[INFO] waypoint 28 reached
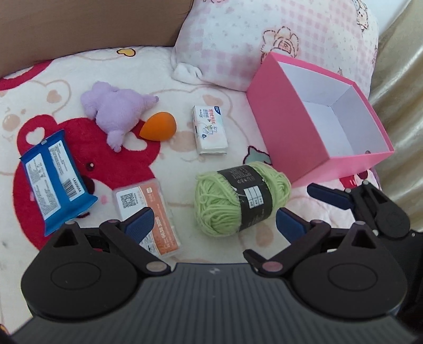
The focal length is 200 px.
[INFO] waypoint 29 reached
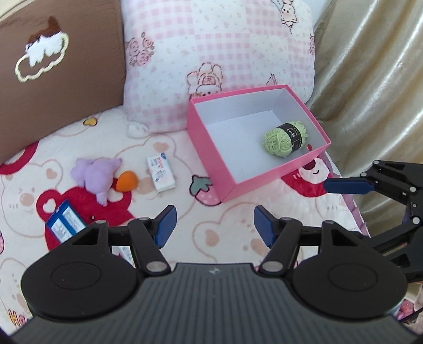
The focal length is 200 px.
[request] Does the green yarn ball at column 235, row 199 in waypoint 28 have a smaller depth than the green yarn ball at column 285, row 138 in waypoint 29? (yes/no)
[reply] yes
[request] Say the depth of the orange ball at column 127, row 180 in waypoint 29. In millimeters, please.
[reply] 377 mm
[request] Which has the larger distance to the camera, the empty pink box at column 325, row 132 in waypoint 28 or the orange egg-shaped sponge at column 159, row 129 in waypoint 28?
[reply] the empty pink box
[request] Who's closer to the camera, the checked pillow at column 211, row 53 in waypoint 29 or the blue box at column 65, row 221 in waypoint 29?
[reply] the blue box
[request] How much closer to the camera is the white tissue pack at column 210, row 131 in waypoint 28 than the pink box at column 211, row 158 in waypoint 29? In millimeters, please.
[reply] 98 mm
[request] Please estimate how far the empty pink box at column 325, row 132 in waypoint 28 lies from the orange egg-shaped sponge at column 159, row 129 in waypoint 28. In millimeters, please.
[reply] 365 mm
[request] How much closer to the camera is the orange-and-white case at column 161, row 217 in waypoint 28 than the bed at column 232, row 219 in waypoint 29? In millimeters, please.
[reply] 200 mm
